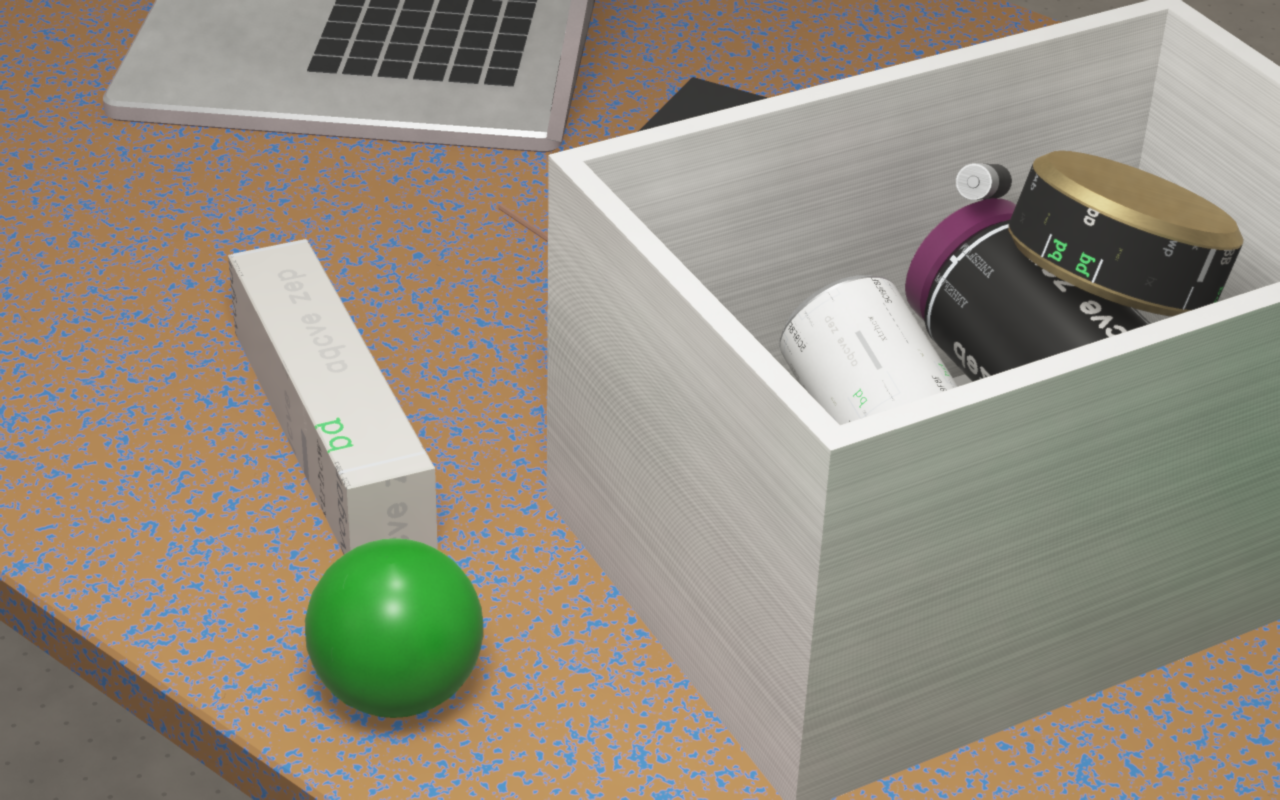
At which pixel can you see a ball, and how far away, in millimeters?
(394, 628), 848 millimeters

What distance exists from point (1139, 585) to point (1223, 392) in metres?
0.09

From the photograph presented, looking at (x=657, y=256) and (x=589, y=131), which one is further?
(x=589, y=131)

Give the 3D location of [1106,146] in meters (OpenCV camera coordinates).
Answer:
(0.204, -0.111, 1.030)

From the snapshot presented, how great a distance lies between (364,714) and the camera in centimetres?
89.1

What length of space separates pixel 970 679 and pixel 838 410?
0.389 ft

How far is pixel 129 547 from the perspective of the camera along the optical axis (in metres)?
0.96

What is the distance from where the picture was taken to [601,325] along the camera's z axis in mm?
892

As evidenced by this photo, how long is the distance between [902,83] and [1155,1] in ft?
0.44

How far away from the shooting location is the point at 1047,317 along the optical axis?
903 millimetres

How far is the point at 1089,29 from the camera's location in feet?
3.23

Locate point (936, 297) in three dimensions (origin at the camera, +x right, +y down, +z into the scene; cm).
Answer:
(11.9, -4.1, 94.0)

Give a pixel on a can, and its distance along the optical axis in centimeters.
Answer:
(1124,233), 86.3 centimeters

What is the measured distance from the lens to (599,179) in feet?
2.88

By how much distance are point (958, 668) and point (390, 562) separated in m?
0.21

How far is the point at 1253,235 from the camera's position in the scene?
992 millimetres

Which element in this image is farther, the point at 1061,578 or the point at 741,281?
the point at 741,281

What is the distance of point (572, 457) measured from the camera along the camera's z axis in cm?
95.5

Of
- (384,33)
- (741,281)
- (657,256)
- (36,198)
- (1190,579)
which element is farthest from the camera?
(384,33)
